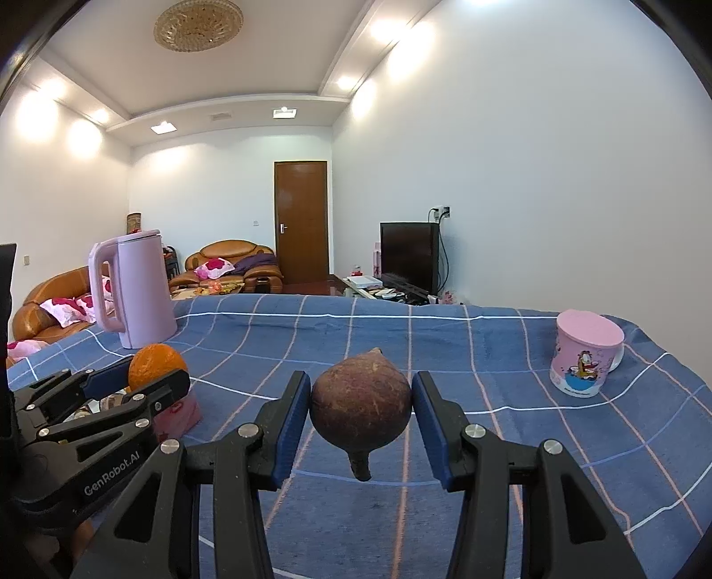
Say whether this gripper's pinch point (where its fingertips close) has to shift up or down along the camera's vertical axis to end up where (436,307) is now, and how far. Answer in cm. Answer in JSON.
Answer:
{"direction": "up", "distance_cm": 3.5}

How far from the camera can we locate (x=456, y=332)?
374mm

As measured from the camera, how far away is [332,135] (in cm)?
396.1

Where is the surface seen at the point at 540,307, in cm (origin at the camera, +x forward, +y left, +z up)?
(101.0, -79.6, -0.2)

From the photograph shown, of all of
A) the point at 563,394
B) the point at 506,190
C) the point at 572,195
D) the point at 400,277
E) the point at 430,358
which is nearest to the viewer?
the point at 563,394

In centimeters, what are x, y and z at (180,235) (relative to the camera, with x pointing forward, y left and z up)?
(353.1, 280.1, 111.7)

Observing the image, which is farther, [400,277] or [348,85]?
[348,85]

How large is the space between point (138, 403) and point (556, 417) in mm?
351

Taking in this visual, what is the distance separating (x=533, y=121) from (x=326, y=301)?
121.6 cm

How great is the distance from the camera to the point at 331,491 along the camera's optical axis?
17.0 centimetres

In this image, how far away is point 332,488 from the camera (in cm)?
17.3

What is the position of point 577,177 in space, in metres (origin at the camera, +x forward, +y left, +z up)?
(0.712, -0.840, 0.497)

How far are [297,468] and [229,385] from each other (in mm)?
165

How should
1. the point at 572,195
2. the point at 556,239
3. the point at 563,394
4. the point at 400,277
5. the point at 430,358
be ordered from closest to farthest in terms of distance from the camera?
the point at 563,394
the point at 430,358
the point at 572,195
the point at 556,239
the point at 400,277

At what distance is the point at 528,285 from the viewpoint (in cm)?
106.7

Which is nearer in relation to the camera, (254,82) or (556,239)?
(556,239)

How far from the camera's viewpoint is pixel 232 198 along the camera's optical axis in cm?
370.9

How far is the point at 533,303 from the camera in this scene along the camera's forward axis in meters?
1.05

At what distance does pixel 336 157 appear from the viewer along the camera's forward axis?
12.420 feet

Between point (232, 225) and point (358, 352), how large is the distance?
417.2 cm

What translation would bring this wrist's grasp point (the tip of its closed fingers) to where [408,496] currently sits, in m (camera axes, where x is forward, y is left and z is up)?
(0.033, -0.035, -0.102)

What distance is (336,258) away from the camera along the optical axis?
4302 mm

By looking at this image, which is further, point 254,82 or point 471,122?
point 254,82

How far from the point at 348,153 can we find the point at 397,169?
5.019ft

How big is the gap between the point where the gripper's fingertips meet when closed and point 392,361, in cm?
24.5

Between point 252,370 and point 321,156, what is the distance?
177.87 inches

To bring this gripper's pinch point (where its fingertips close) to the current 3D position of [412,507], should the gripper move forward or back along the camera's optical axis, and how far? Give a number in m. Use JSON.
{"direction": "forward", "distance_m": 0.023}
